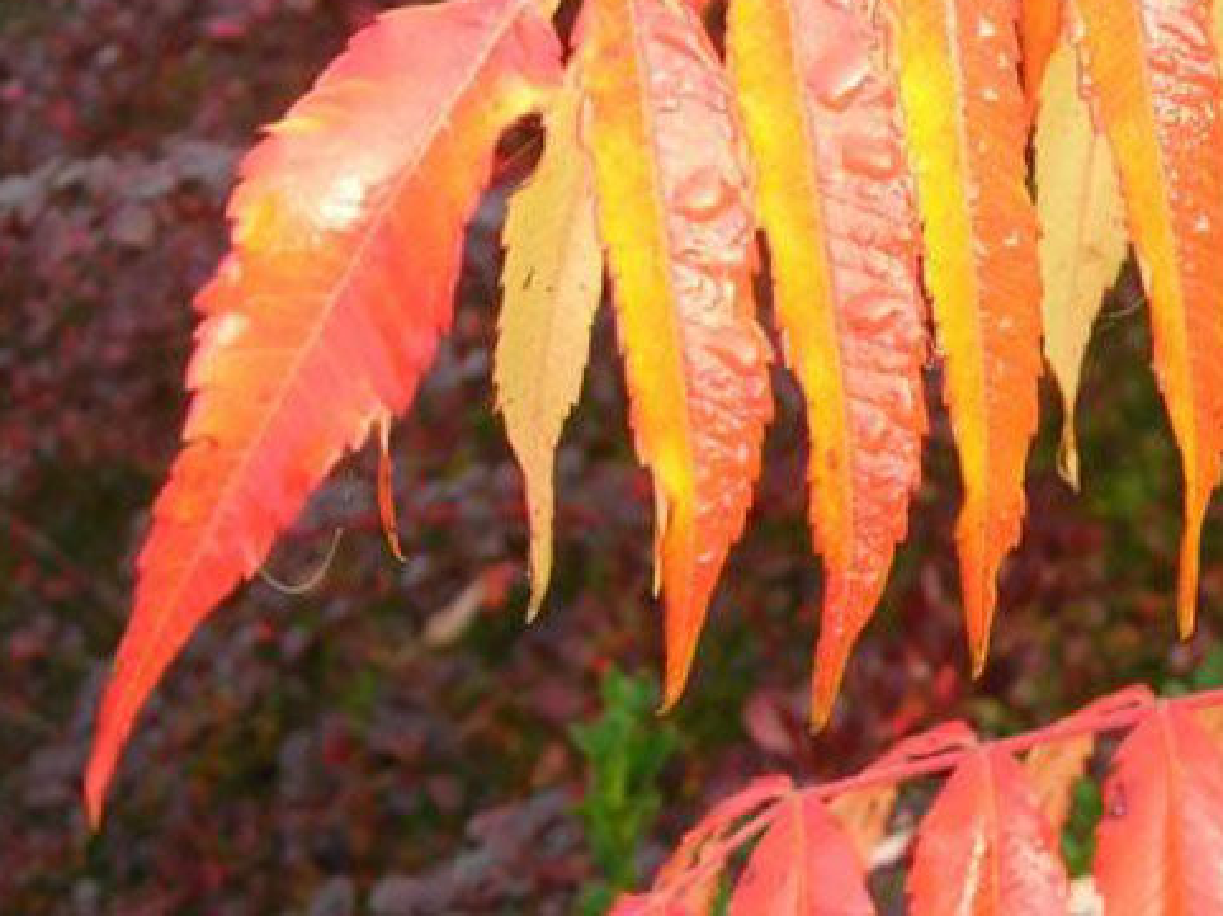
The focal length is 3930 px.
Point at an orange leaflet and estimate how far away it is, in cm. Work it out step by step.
Position in the image: (318, 305)
Edges: (85, 798), (475, 1)
Apparent size = √((475 − 85)² + (798 − 1)²) = 887 px
Physical size ≈ 9.9 cm
Distance from the camera = focal length × physical size / apparent size = 3930 × 9.9 / 887 = 43.9 cm
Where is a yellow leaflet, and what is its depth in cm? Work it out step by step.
Position in the image: (544, 318)
Edges: (529, 615), (567, 90)
Apparent size = √((567 − 529)² + (615 − 90)²) = 526 px
Physical size ≈ 6.3 cm
Distance from the camera = focal length × physical size / apparent size = 3930 × 6.3 / 526 = 47.1 cm
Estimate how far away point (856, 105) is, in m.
0.472
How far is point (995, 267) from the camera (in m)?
0.470
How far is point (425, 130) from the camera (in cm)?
45.5
